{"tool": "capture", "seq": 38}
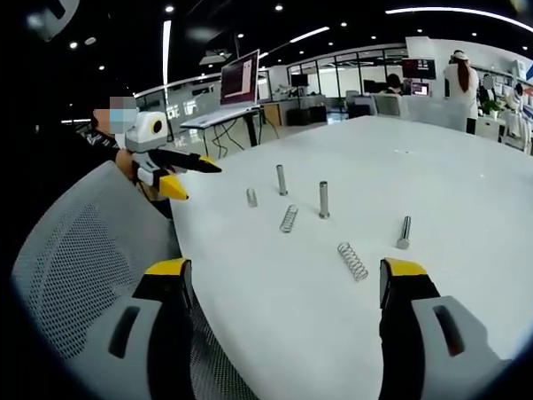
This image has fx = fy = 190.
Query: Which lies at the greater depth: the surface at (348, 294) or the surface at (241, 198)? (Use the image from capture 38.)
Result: the surface at (241, 198)
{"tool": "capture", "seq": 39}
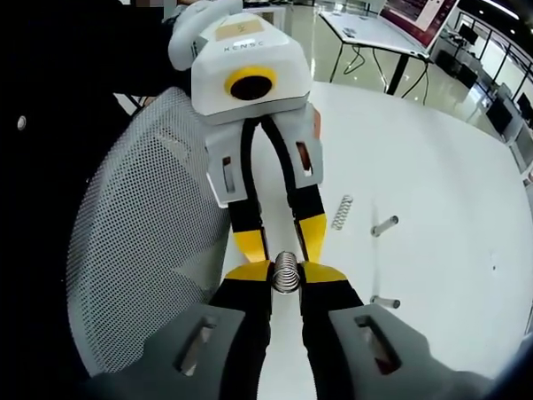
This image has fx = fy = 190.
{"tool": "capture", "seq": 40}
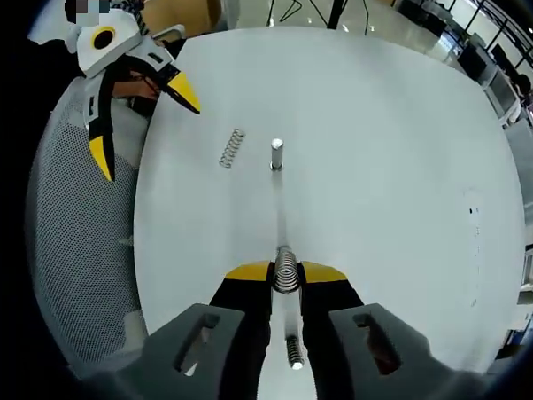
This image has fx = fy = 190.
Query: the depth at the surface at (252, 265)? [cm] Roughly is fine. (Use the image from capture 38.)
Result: 24 cm
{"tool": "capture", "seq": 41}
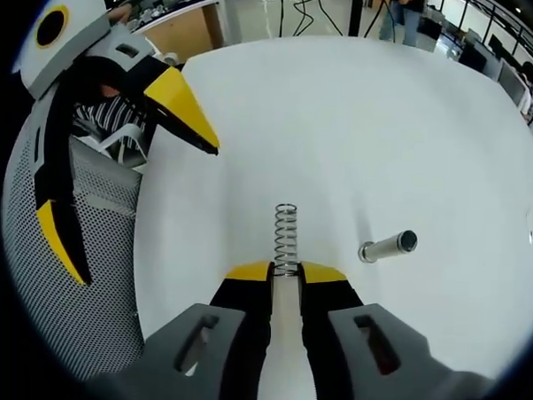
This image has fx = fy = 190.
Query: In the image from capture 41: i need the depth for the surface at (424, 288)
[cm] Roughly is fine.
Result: 10 cm
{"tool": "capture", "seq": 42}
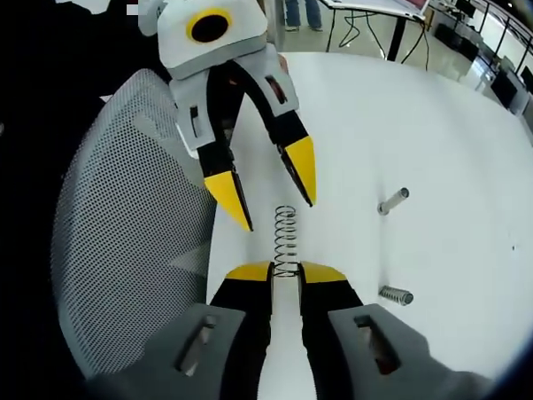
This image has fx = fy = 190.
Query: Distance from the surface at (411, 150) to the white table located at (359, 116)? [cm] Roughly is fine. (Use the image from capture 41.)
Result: 7 cm
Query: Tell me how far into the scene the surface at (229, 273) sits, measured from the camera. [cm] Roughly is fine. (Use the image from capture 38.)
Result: 23 cm
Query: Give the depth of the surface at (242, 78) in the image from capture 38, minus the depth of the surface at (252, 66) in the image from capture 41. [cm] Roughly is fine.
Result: 50 cm
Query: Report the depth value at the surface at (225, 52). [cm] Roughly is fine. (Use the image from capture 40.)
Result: 31 cm
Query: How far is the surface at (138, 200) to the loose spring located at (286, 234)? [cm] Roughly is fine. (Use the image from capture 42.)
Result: 18 cm
